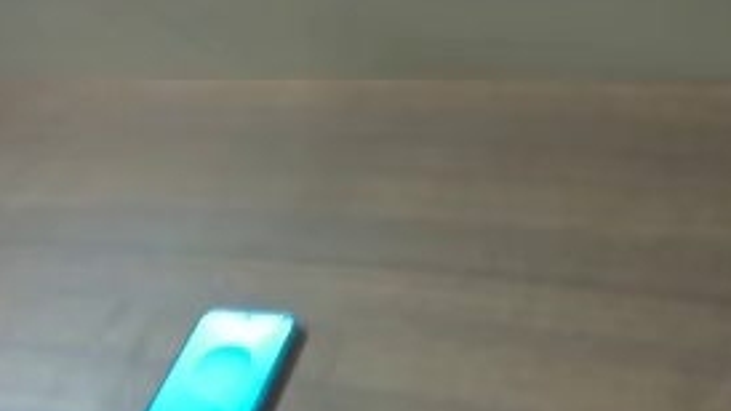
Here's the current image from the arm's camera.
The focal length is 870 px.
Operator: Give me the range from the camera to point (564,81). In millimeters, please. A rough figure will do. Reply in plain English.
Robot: Its depth is about 697mm.
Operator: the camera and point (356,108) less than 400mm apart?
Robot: No
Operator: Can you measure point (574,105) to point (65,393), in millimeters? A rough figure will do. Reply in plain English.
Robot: Close to 418mm.
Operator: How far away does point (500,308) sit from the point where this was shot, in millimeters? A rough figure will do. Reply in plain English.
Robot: 521mm from the camera.
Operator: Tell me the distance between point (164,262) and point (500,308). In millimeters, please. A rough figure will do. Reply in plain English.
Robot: Roughly 251mm in a straight line.
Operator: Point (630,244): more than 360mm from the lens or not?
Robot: Yes
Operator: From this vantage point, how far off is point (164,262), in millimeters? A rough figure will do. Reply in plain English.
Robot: I'd estimate 630mm.
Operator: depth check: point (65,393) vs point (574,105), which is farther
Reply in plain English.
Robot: It would be point (574,105).
